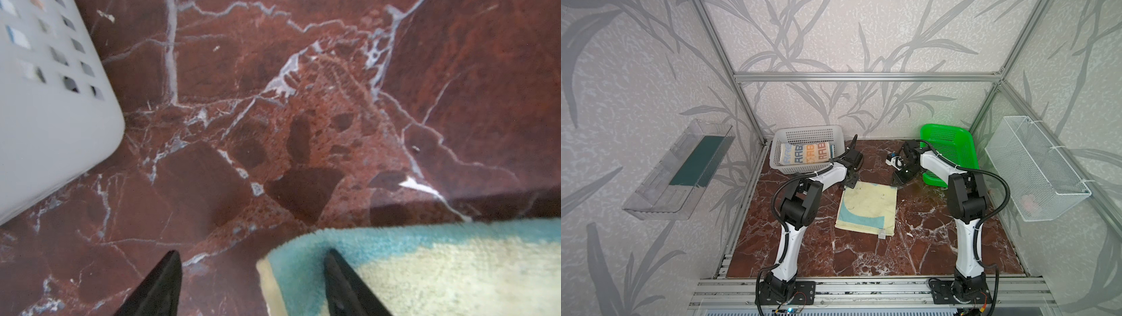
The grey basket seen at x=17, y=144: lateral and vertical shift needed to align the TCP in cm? About 6.1 centimetres left and 5.9 centimetres up.
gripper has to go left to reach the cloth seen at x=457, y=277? no
